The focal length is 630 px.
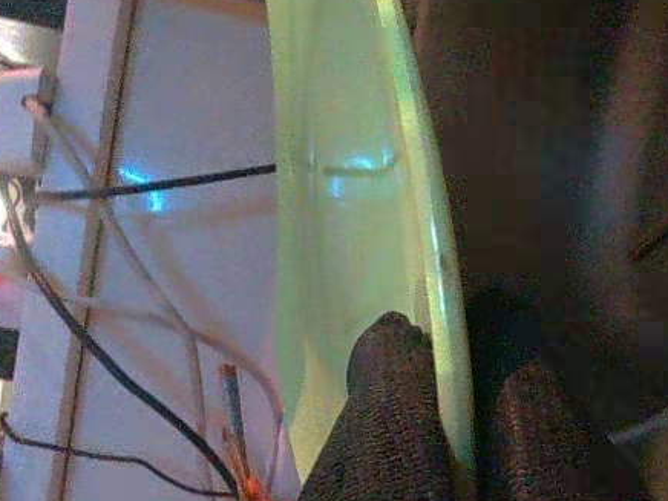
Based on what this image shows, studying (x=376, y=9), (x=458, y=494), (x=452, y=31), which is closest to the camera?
(x=458, y=494)

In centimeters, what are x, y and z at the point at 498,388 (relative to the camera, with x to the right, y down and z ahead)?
(1.9, 1.6, 6.9)

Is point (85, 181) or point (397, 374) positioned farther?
point (85, 181)

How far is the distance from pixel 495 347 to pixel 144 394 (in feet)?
1.258

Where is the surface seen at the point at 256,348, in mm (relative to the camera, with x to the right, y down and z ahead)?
(-60, 78, 493)

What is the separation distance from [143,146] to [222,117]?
0.062 metres

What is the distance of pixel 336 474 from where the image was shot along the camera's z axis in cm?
6.6

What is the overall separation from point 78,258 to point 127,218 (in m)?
0.045

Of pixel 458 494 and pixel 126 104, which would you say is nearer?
pixel 458 494

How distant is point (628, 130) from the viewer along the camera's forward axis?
16.42 inches

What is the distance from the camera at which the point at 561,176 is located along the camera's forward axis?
0.428 meters

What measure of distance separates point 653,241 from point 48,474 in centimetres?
45.6

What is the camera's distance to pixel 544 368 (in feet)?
0.231

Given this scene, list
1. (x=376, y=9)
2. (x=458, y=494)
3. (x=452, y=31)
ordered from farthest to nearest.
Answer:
(x=452, y=31) > (x=376, y=9) > (x=458, y=494)

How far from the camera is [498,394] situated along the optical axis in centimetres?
6.8

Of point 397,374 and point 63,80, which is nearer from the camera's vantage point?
point 397,374

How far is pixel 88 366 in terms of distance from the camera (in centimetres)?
47.5

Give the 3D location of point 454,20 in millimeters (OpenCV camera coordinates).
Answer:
(82, -156, 428)

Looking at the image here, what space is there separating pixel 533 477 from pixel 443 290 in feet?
0.077

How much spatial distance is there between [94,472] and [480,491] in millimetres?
478

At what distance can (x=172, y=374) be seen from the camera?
1.585 ft

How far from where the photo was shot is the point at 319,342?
21.4 cm

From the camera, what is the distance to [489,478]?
0.210ft
